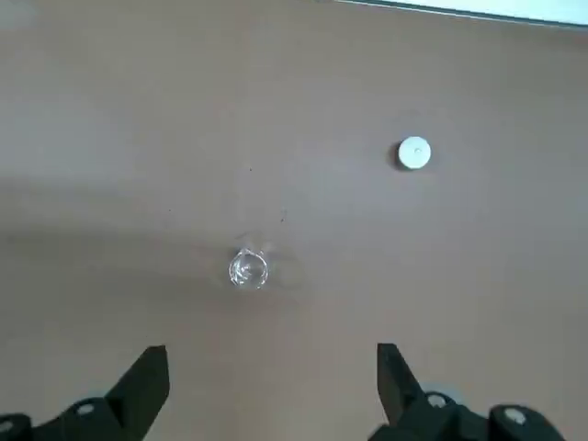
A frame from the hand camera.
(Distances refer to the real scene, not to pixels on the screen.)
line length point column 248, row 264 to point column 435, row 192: 34.6 centimetres.
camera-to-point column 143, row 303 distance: 61.9 centimetres.
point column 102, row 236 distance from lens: 61.3 centimetres.
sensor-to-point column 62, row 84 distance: 60.0 centimetres.
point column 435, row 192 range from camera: 61.0 centimetres.
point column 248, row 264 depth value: 61.7 centimetres.
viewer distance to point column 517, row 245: 61.4 centimetres.
